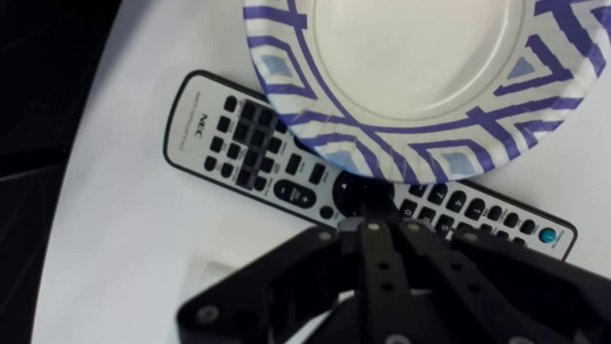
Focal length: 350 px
How far is the spot at pixel (x=569, y=209) located from the spot at pixel (x=541, y=237), in m? Round it. Leave out the unit.
=> 0.03
Need depth of the spot at pixel (x=141, y=244) from the camera. Report lengths in m. Round it. Leave out the unit.
=> 0.21
how far between the spot at pixel (x=496, y=307) and the spot at pixel (x=310, y=62)
Report lengths in m. Round it. Leave out the unit.
=> 0.12
I need the actual distance from the spot at pixel (x=141, y=244) to the spot at pixel (x=373, y=286), not the on-screen one. Report lengths in m. Round it. Leave out the unit.
=> 0.17
